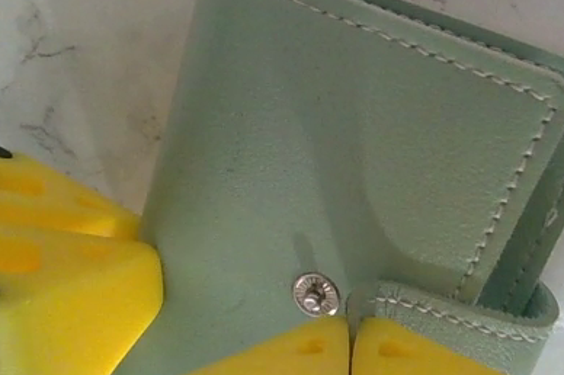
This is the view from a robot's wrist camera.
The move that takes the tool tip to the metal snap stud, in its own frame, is 0.006 m to the left, 0.001 m up and 0.012 m forward.
